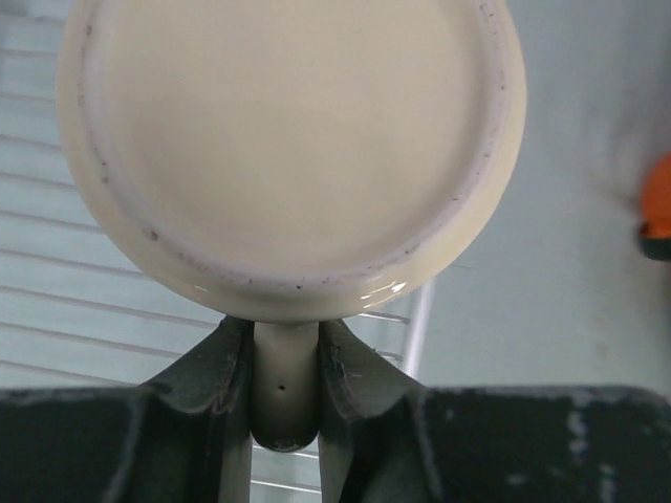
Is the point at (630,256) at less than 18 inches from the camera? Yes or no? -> Yes
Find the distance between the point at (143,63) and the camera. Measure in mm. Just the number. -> 92
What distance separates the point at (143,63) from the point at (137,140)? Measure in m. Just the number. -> 0.017
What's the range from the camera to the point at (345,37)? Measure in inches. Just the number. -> 3.8
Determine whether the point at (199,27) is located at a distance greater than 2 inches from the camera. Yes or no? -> Yes
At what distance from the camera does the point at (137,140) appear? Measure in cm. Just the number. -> 9.1
